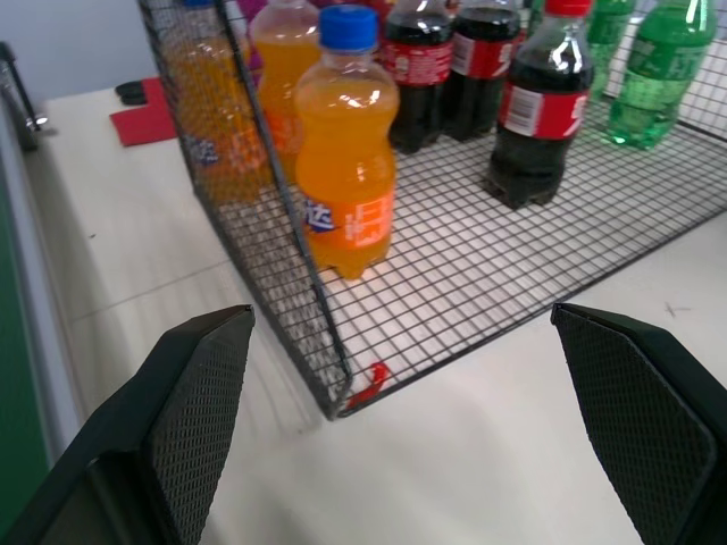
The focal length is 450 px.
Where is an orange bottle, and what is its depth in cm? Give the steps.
Pixel: (344, 142)
Edges: (299, 143), (390, 143)
Size in the image = 390 - 299 = 91 px
True size ~ 5.1 cm
Depth = focal length * true size / size in the image = 450 * 5.1 / 91 = 25.2 cm
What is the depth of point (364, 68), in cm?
22.3
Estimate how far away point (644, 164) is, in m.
0.411
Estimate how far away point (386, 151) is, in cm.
25.5
